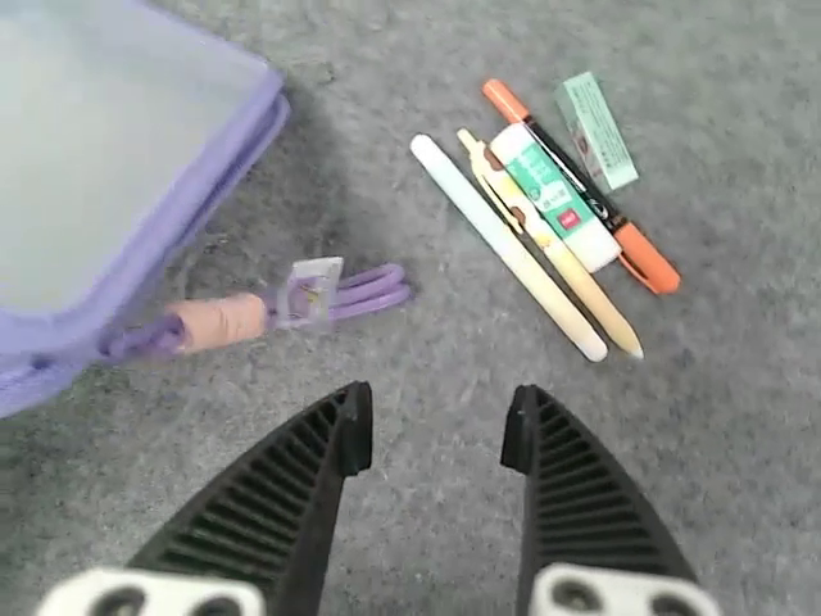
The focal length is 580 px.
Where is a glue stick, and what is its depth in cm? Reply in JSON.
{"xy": [552, 193], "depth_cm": 28.2}
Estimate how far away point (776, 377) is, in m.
0.299
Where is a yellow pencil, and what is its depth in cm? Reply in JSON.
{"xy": [571, 270], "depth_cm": 28.6}
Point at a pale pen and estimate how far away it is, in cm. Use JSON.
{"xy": [507, 250], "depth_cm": 28.7}
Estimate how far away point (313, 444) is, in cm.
11.2
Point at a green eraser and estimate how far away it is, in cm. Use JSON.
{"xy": [597, 128], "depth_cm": 28.8}
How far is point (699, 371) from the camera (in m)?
0.296
